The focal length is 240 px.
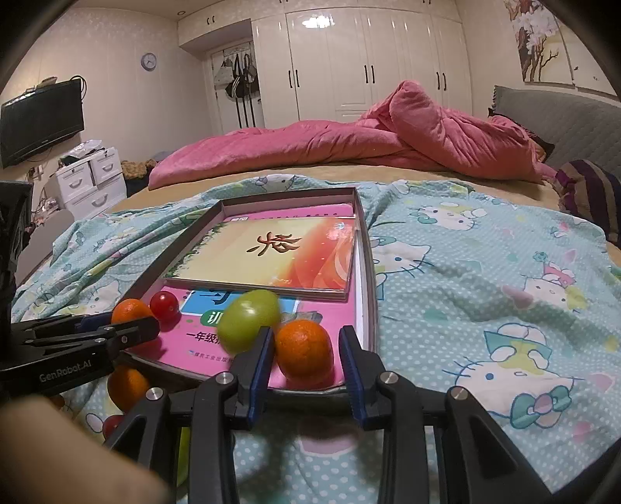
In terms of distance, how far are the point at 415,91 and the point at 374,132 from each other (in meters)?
0.188

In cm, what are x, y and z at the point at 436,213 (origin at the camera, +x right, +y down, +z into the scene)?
(19.1, -8.7, 31.0)

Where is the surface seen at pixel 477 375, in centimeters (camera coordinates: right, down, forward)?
(11.0, 6.8, 11.5)

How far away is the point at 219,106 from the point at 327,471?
12.456 ft

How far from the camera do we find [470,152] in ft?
1.515

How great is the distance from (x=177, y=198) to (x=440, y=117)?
0.782 metres

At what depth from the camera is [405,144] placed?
22.76 inches

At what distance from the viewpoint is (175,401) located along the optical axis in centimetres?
6.4

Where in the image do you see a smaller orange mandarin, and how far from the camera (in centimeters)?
[305,351], 11.0 centimeters

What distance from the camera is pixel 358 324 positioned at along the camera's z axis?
17.1 centimetres

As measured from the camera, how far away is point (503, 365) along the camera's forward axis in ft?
0.383

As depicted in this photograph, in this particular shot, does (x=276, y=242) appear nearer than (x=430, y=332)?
No

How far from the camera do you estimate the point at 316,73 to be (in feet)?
6.133

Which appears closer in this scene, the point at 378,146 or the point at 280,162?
the point at 378,146

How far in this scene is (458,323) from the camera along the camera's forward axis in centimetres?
16.4

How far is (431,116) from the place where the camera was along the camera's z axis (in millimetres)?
479

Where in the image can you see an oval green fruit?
[248, 320]

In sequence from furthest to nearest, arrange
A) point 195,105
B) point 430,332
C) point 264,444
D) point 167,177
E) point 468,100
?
point 195,105
point 468,100
point 167,177
point 430,332
point 264,444

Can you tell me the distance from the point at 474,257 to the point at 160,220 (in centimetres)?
48.5
